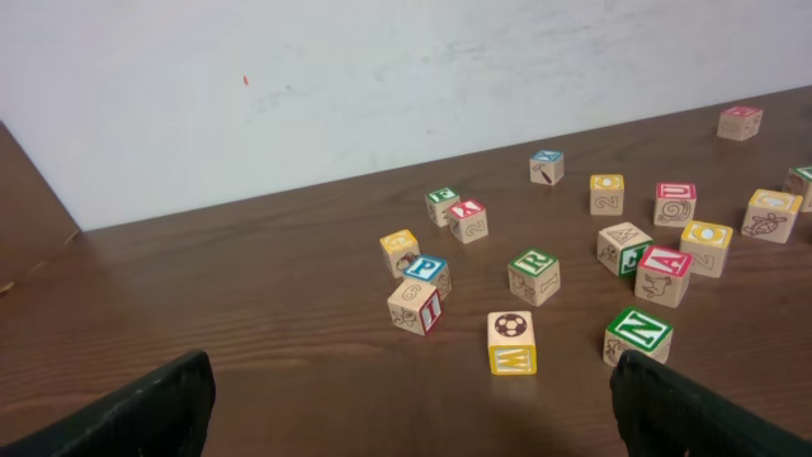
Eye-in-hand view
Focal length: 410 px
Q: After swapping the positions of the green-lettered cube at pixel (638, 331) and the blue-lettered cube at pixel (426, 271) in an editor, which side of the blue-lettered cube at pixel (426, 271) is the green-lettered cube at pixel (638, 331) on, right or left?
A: Left
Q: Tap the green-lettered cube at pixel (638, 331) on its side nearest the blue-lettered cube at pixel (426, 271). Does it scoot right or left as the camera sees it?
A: Right
